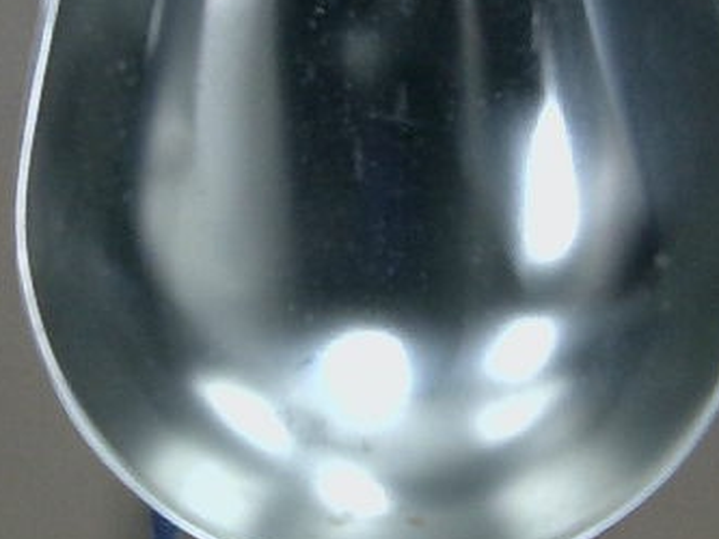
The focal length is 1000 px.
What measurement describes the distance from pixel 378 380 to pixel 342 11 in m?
0.053

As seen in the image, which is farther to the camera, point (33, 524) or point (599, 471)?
point (33, 524)

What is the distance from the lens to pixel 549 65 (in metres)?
0.137

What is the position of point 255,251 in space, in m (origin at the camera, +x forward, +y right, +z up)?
(0.138, -0.014, 0.003)

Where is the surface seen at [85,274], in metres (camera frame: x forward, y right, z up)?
(0.132, -0.037, -0.001)

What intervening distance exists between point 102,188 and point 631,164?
7.1cm

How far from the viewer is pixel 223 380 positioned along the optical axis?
0.138 m

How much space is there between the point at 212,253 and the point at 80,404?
28 mm

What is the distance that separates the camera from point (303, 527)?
0.127 metres

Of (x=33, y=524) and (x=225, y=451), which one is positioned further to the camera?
(x=33, y=524)

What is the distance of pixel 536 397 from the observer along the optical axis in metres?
0.139

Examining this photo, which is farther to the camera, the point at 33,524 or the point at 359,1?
the point at 33,524

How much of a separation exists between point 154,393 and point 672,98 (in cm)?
7.9

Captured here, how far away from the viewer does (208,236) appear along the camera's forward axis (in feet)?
0.452

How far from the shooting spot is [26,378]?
273mm

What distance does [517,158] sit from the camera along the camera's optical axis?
13.8cm

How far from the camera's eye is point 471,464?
136mm

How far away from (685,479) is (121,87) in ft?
0.636

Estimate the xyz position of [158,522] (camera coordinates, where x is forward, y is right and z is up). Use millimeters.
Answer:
(273, -55, -69)

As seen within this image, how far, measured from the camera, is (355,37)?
0.141 metres
